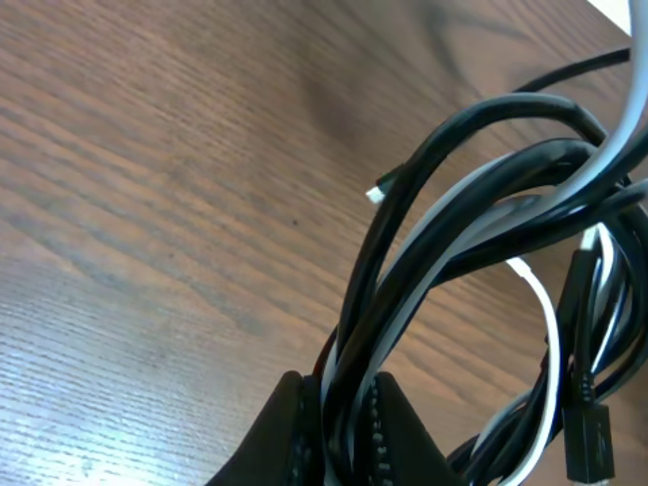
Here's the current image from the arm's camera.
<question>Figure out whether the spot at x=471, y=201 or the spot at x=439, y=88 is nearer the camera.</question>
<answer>spot at x=471, y=201</answer>
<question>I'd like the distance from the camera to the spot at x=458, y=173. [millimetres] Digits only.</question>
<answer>322</answer>
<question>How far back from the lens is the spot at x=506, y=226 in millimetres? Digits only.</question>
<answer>97</answer>
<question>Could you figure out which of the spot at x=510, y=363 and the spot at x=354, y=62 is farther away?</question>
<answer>spot at x=510, y=363</answer>
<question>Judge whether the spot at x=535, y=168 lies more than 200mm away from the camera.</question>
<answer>no</answer>
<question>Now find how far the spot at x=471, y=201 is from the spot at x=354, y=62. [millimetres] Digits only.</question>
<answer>232</answer>
